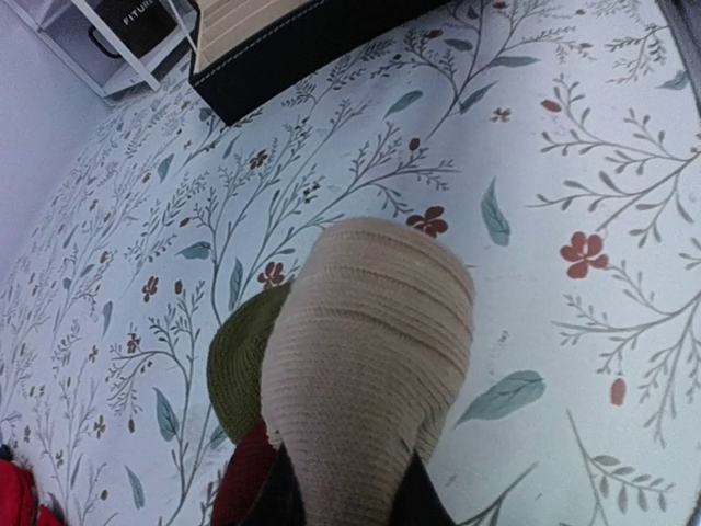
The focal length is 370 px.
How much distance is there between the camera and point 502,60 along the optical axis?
0.176m

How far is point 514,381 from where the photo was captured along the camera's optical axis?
0.349 ft

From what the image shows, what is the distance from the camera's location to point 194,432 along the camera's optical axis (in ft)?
0.482

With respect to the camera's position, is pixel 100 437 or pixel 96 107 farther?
pixel 96 107

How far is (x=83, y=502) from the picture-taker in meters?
0.154

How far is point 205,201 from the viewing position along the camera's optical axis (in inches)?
8.86

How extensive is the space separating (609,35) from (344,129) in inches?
6.74

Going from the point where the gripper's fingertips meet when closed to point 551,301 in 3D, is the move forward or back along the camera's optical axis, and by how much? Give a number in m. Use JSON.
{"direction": "forward", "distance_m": 0.019}

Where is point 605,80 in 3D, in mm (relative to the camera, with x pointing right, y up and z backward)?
(129, 89, -142)

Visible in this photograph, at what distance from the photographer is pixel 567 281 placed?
0.113 meters

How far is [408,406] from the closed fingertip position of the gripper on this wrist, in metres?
0.031

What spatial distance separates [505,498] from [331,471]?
0.066 metres

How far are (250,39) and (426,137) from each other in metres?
0.142

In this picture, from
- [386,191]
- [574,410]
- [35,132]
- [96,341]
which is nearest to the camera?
[574,410]

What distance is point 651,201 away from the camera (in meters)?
0.109

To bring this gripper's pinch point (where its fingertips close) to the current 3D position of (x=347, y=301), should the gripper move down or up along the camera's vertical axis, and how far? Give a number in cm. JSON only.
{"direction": "up", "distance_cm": 4.2}

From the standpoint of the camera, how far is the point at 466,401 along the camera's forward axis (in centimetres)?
11.0

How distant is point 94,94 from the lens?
1.632ft

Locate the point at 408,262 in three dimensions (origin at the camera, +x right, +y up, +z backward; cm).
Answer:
(1.5, -0.1, -9.0)

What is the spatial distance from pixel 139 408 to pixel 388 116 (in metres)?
0.206

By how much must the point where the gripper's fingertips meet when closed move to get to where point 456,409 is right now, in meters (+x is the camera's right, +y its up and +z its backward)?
(0.035, 0.003, -0.017)

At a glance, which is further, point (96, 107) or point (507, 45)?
point (96, 107)

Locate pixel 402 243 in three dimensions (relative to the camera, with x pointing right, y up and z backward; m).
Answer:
(0.014, 0.004, -0.092)

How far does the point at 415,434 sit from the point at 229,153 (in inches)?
8.66

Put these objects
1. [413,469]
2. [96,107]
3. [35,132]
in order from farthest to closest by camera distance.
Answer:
[96,107] > [35,132] > [413,469]

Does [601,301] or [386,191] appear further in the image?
[386,191]

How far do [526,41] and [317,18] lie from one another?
136mm
